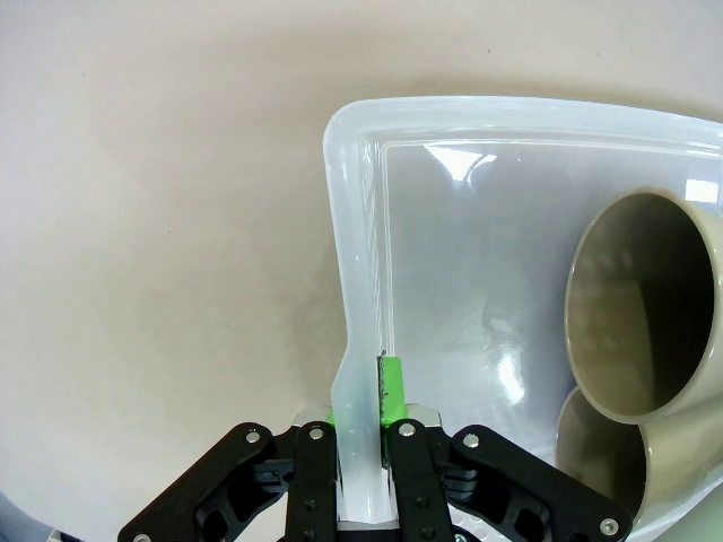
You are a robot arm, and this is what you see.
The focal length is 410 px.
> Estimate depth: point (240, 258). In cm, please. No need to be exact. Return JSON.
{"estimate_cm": 18}
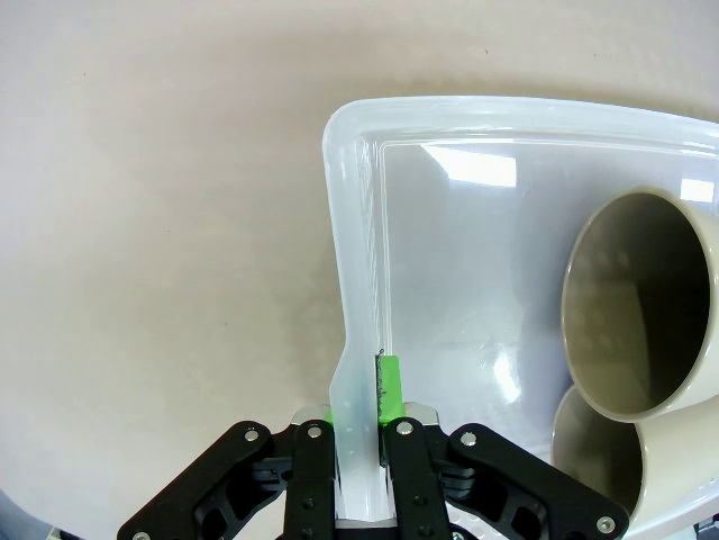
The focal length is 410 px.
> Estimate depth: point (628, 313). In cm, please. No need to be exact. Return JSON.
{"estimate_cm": 16}
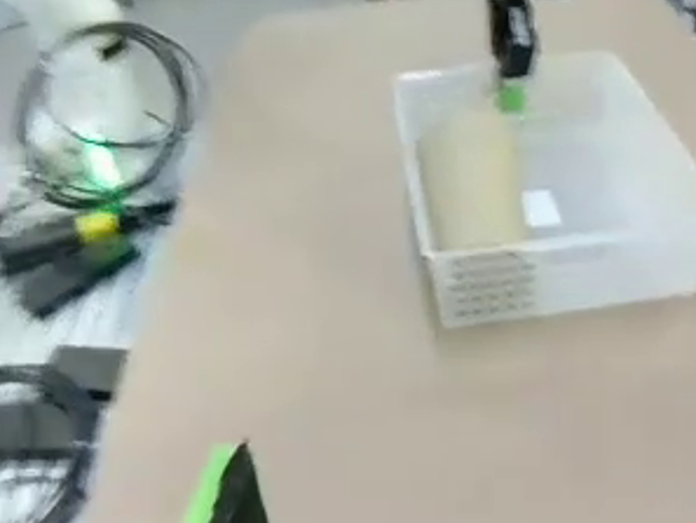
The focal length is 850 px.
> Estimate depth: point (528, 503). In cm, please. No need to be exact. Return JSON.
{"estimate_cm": 47}
